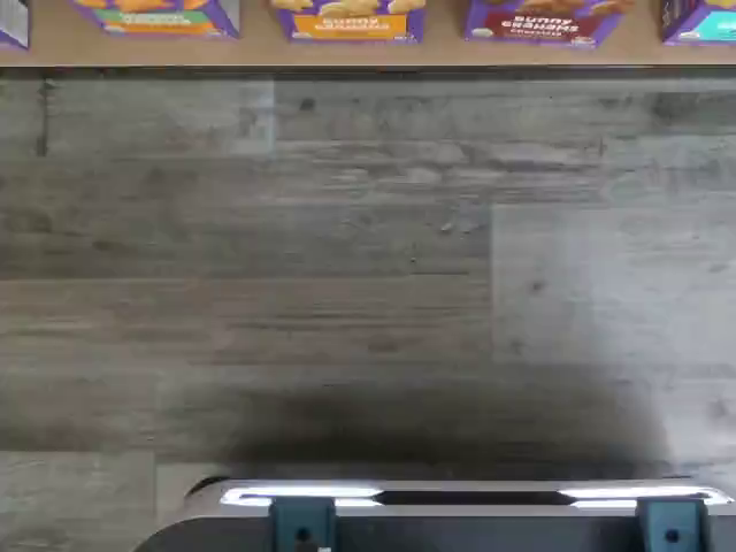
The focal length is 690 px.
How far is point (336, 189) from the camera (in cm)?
79.4
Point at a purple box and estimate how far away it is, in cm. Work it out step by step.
Location: (541, 23)
Opposite edges: (465, 24), (616, 24)
Size in the image = 616 - 465 = 151 px
True size ~ 14.0 cm
Distance from the camera = focal length * true size / size in the image = 690 * 14.0 / 151 = 64.0 cm
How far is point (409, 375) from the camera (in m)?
0.794
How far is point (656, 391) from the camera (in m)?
0.789
